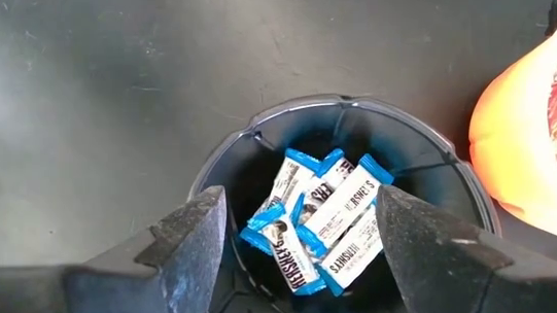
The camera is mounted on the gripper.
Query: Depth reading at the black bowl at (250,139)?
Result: The black bowl at (250,139) sits about 8.4 inches away.
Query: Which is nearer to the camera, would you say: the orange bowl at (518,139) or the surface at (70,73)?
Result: The orange bowl at (518,139).
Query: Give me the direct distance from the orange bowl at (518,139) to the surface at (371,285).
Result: Around 6.6 inches, point to point.
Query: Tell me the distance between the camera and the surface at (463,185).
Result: 7.6 inches, roughly.
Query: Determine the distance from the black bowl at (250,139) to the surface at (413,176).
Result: It's about 4.8 inches.
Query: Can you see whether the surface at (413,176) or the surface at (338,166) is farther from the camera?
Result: It would be the surface at (338,166).
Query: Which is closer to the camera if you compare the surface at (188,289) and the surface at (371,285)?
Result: The surface at (188,289).
